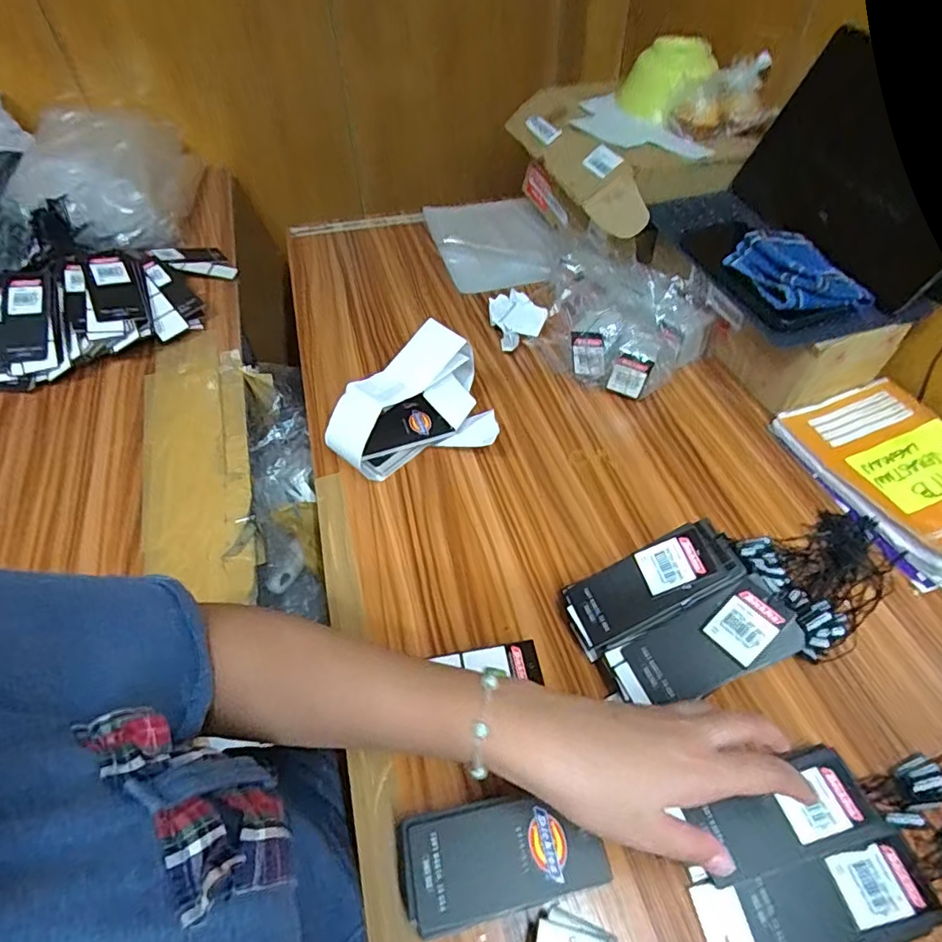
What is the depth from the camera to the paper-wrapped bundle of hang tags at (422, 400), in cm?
54.0
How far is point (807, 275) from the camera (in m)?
0.502
